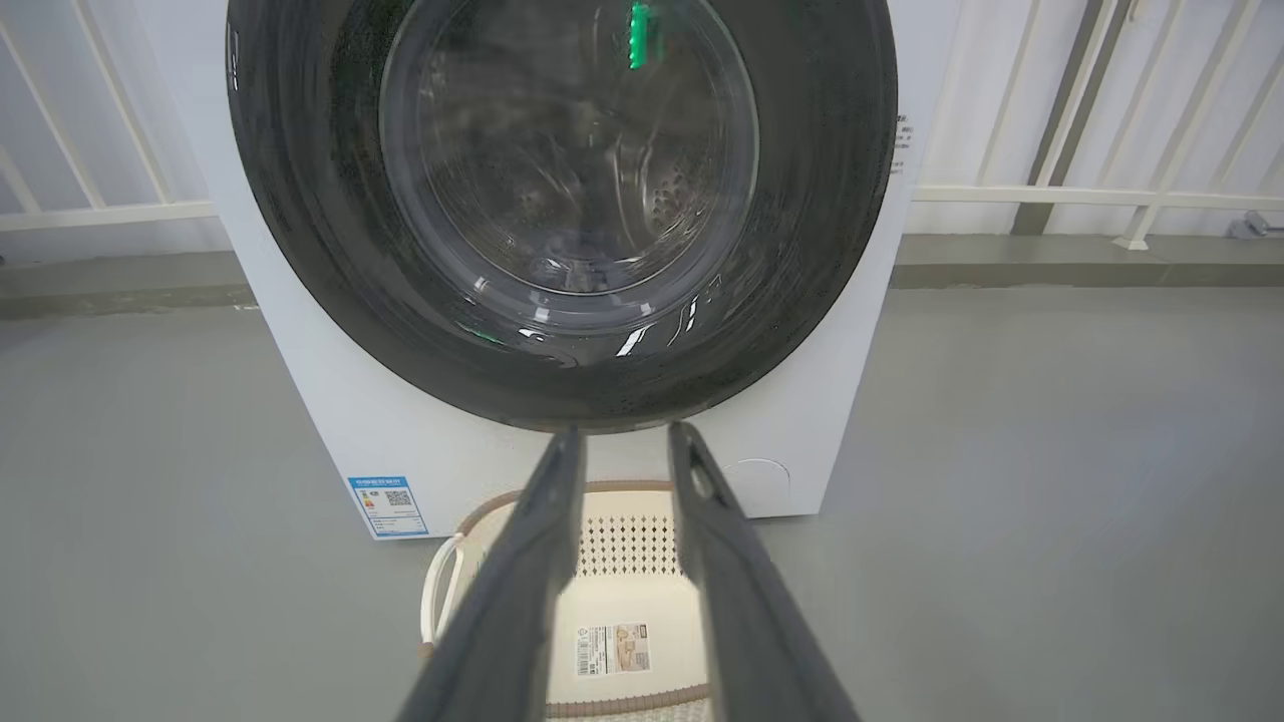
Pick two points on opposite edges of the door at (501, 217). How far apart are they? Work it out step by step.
Real size ≈ 43.6 cm
Endpoints: (263, 217), (876, 217)
Apparent size = 876 - 263 = 613 px
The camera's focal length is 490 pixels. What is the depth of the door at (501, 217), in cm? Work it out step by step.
Distance = focal length · real size / apparent size = 490 · 43.6 / 613 = 34.9 cm
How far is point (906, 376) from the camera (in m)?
0.902
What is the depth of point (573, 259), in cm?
44.4
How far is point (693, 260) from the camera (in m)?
0.436
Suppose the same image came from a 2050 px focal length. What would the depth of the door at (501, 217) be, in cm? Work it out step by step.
Distance = focal length · real size / apparent size = 2050 · 43.6 / 613 = 145.8 cm
